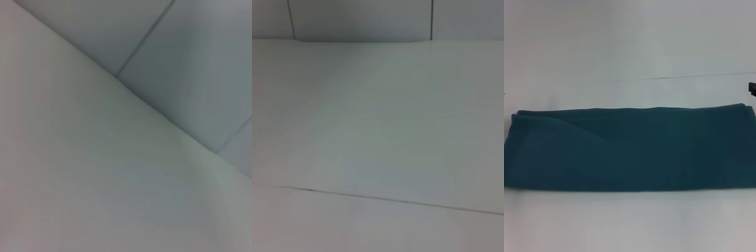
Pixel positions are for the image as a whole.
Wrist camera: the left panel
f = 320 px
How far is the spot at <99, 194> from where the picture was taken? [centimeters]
39.4 centimeters
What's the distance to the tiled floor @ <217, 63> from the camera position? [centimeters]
89.4 centimeters
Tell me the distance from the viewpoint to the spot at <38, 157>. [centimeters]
37.0 centimeters
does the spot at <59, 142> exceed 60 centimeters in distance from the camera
no
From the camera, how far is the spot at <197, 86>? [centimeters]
92.1 centimeters
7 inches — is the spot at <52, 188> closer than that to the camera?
no
